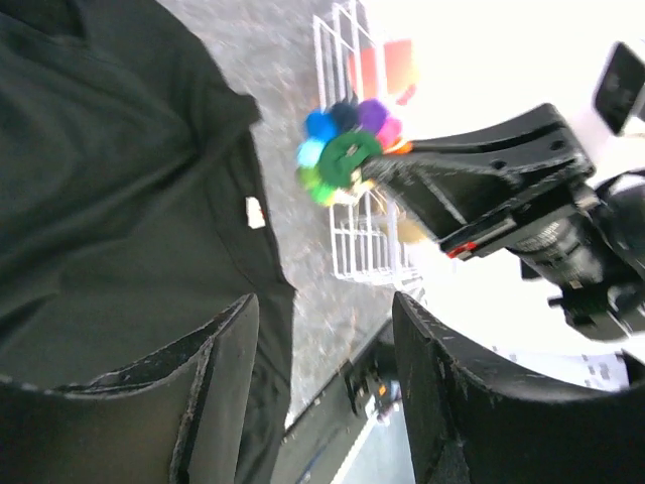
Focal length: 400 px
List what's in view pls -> Dark fabric with a small white tag, a white wire basket, a colourful round object, an orange-red item, black gripper fingers and a black robot arm.
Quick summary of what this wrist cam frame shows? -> A black robot gripper is at a white wire basket with a multicoloured round object, next to dark fabric on a grey speckled surface.
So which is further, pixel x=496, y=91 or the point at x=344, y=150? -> Pixel x=496, y=91
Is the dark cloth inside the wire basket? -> No, it's outside it.
